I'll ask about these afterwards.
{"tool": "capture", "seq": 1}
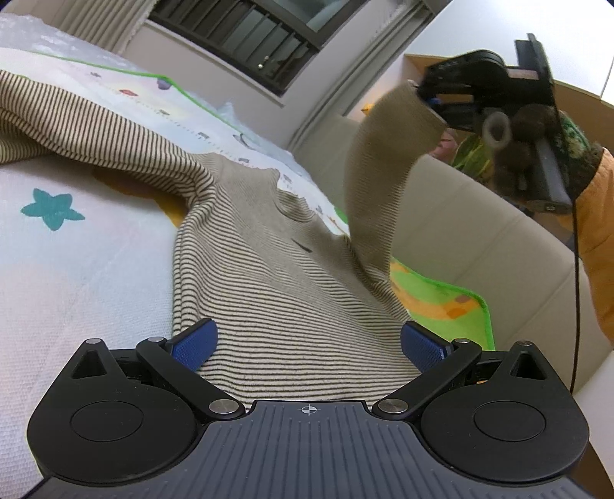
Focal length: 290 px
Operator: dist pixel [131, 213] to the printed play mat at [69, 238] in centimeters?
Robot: Approx. 6.2 cm.
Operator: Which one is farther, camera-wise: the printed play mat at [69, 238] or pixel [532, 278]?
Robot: Pixel [532, 278].
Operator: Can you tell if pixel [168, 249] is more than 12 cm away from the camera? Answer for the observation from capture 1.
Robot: Yes.
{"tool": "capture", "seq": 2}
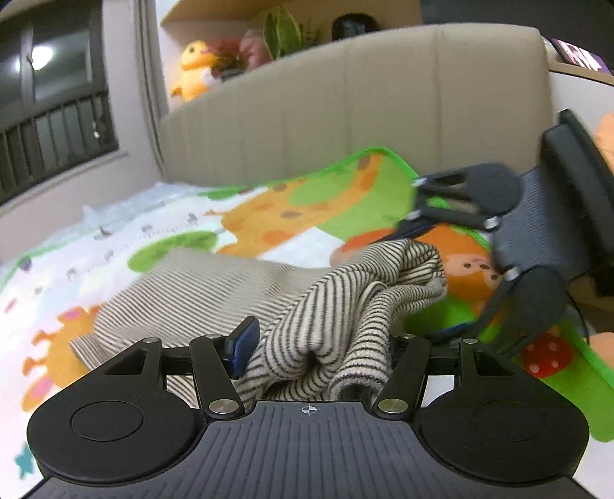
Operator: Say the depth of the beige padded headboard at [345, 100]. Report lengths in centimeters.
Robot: Approx. 50.2 cm.
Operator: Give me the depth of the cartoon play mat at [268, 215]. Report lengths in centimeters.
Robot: Approx. 51.0 cm.
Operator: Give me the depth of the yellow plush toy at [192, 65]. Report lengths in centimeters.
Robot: Approx. 100.8 cm.
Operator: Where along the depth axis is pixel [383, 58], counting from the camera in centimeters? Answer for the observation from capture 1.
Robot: Approx. 176.5 cm.
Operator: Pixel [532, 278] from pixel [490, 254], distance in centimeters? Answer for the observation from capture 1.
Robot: Approx. 11.5 cm.
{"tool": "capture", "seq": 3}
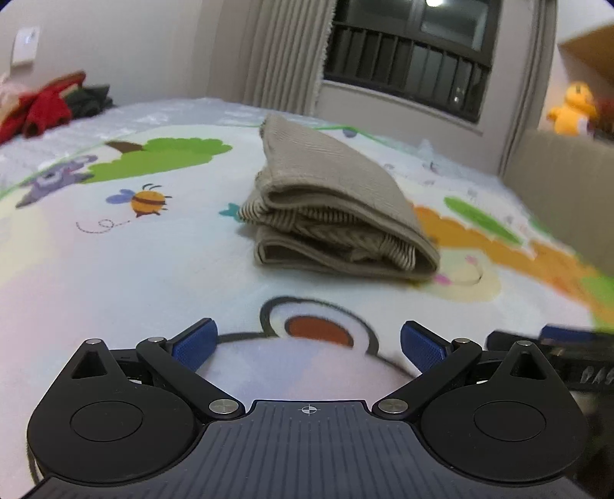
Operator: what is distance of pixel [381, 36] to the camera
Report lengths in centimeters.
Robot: Approx. 171.4 cm.
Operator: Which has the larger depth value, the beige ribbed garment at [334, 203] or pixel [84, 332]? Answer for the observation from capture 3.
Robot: The beige ribbed garment at [334, 203].
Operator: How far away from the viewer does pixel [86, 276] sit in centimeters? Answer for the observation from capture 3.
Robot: Approx. 14.9 cm.
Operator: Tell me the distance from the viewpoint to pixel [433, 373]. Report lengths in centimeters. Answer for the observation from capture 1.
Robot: Approx. 7.3 cm.
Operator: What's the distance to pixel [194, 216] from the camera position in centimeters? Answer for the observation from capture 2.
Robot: Approx. 58.7 cm.
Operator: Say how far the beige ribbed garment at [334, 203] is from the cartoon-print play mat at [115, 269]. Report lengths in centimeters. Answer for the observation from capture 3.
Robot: Approx. 15.5 cm.
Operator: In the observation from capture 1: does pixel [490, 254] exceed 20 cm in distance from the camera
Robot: Yes.
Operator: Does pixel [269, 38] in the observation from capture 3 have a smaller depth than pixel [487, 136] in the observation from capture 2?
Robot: No.
